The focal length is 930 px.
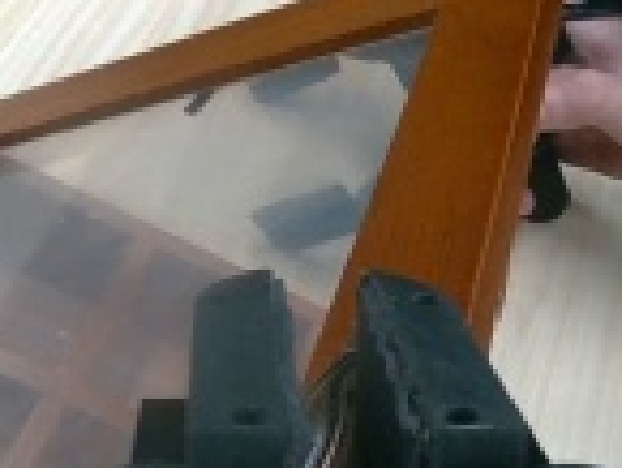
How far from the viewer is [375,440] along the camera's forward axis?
3.55 inches

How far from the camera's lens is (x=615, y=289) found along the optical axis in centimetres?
44.7

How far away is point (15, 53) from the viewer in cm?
39.9

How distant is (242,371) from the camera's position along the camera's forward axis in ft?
0.289

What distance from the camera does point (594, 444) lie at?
1.272ft

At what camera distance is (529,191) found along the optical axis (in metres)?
0.429

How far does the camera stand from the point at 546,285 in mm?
433

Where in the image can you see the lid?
(456, 143)

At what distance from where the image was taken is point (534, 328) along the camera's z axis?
41.4 cm

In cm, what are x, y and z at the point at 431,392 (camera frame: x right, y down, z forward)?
(1.0, 1.4, 8.2)

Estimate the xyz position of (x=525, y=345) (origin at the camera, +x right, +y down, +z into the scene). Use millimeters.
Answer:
(91, 48, 406)
